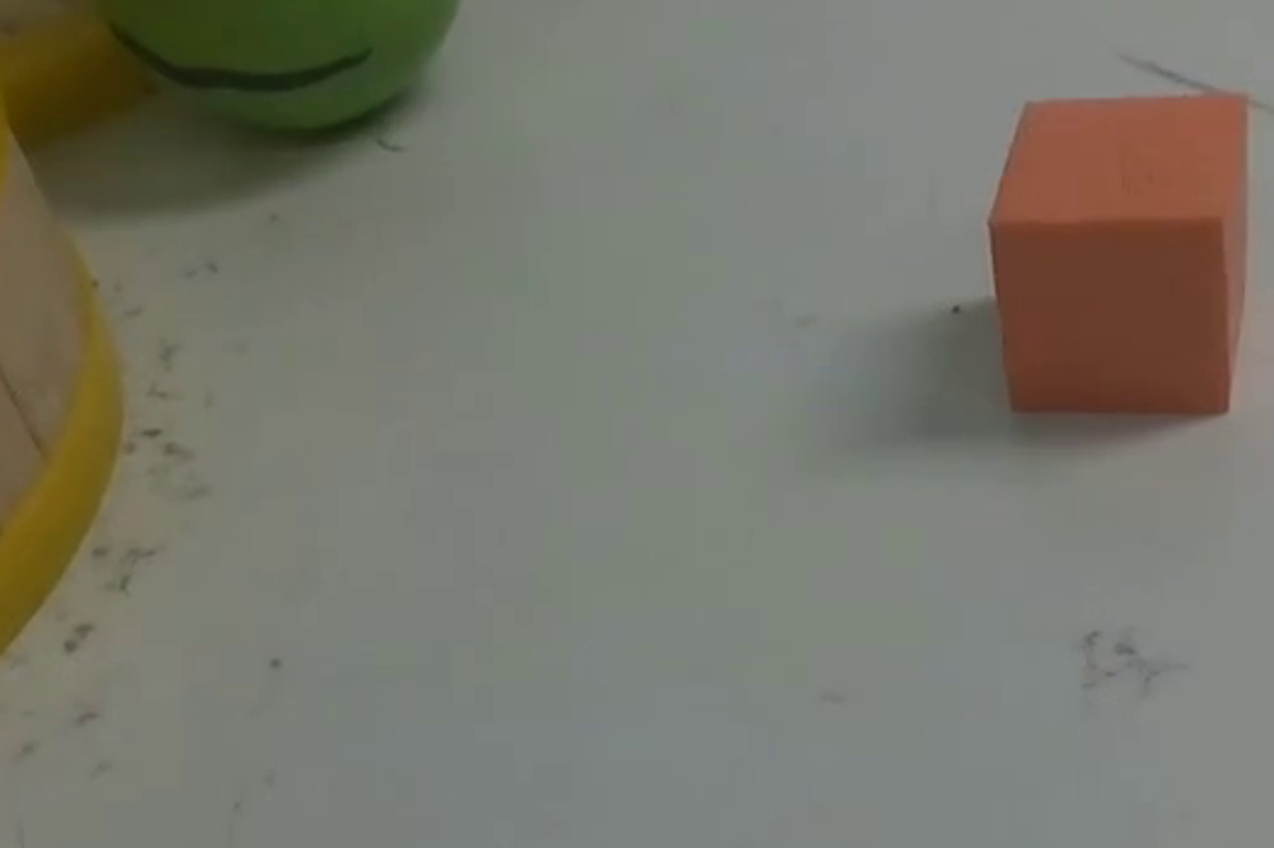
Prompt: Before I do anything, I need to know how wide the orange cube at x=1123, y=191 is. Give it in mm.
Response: About 36 mm

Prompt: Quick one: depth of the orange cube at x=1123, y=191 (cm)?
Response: About 32 cm

